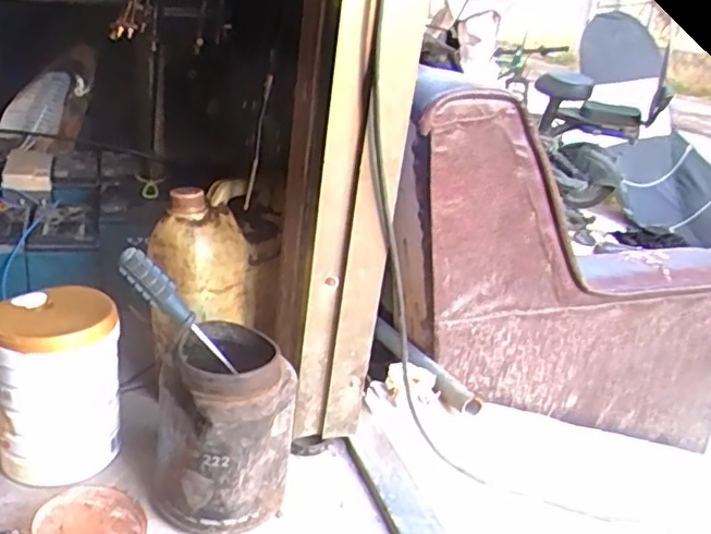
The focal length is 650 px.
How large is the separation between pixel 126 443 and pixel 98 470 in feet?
0.18

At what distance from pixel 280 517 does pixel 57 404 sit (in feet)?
0.83

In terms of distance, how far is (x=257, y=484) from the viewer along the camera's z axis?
62.2 centimetres

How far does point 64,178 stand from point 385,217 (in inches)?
27.46

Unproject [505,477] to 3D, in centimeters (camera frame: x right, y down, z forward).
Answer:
(18.7, 26.3, 81.4)

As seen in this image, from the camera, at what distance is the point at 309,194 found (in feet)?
2.12

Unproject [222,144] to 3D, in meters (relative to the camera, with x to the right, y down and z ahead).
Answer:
(-0.230, -0.212, 1.110)

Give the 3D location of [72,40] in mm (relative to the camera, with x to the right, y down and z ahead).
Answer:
(-630, -503, 1413)

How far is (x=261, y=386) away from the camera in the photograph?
0.59 m

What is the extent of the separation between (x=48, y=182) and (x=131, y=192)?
151 mm

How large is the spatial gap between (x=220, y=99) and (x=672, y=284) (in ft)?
2.68

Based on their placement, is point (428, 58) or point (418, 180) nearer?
point (418, 180)

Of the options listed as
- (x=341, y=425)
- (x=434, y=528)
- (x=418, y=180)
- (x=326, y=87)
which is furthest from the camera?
(x=418, y=180)

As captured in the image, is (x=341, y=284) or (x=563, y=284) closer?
(x=341, y=284)

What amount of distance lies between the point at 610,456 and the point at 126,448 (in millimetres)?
703

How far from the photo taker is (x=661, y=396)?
1.21 meters

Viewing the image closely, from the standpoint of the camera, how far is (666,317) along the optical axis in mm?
1122

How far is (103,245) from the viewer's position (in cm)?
95.3

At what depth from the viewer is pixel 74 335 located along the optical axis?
614 millimetres

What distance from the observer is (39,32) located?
1467mm

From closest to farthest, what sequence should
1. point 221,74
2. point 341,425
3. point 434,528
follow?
1. point 434,528
2. point 341,425
3. point 221,74

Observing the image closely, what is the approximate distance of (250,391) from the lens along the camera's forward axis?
1.924 ft

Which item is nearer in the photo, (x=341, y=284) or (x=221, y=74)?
(x=341, y=284)
